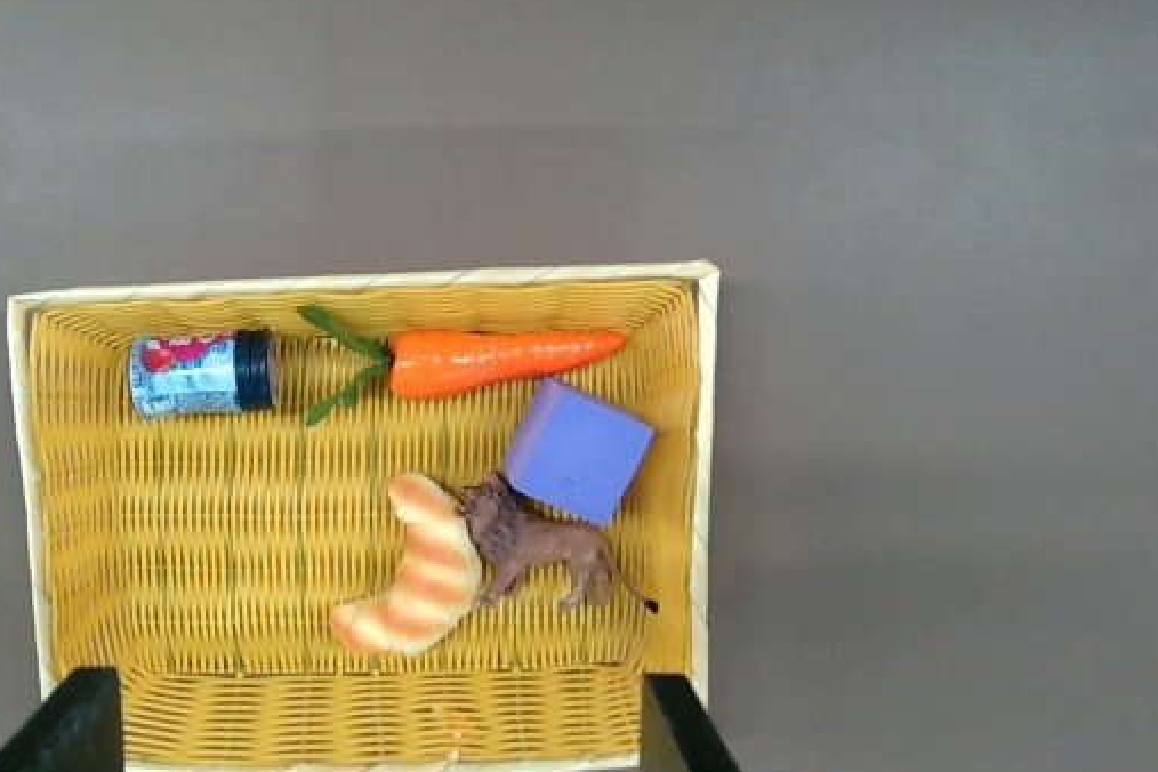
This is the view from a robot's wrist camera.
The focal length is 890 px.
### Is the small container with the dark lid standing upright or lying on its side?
It is lying on its side.

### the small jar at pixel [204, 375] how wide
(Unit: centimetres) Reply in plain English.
Side to side, the width of the small jar at pixel [204, 375] is about 4.1 cm.

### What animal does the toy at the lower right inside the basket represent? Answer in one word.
Lion

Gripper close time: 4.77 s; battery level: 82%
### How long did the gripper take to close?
The gripper took 4.77 s to close.

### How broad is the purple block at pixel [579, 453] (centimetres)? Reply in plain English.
Measured across, the purple block at pixel [579, 453] comes to 7.2 cm.

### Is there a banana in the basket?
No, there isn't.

